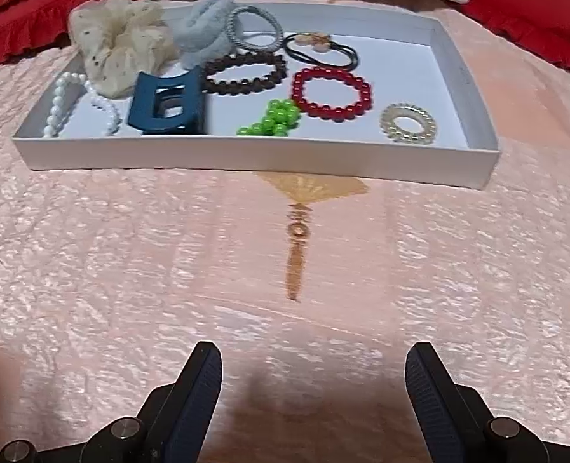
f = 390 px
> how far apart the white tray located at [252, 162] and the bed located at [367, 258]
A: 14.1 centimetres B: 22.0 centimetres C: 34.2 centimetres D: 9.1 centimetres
D
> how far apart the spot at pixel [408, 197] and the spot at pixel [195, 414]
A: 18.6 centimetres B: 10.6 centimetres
A
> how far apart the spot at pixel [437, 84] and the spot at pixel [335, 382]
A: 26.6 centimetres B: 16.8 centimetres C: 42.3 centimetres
A
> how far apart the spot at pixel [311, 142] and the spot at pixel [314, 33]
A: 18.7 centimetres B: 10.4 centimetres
A
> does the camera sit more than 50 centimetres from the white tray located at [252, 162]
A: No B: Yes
A
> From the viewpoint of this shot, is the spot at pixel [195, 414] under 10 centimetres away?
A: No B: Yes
B
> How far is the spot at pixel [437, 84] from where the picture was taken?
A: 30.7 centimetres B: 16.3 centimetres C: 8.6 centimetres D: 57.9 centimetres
A
